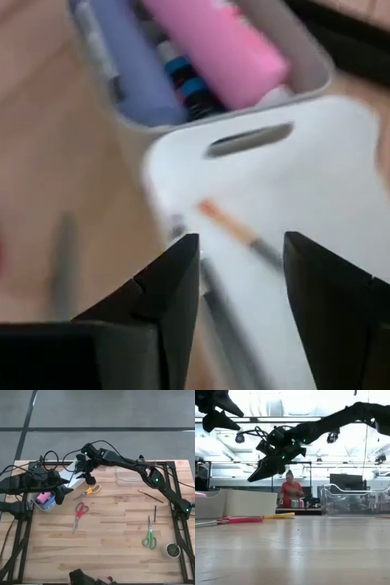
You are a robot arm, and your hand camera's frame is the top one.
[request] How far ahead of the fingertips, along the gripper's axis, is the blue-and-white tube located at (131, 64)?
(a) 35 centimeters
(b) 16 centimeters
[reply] (b) 16 centimeters
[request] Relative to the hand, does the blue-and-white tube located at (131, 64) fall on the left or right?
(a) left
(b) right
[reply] (a) left
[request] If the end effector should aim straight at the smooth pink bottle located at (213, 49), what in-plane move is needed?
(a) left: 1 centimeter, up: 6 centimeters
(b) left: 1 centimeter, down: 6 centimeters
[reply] (a) left: 1 centimeter, up: 6 centimeters
